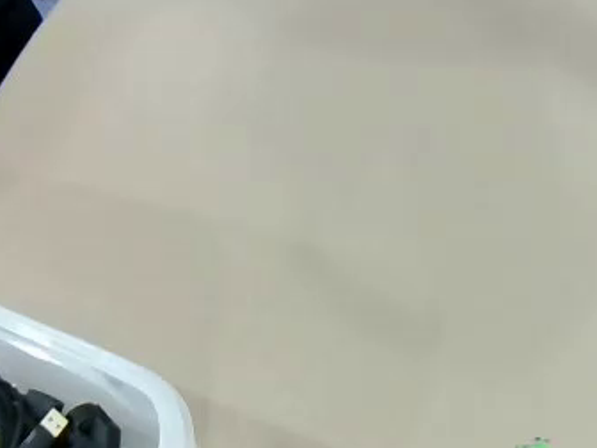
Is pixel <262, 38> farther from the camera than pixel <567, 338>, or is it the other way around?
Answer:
Pixel <262, 38>.
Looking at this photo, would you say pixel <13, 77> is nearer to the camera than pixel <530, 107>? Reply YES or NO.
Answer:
NO.
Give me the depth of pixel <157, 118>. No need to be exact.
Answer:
20 in.
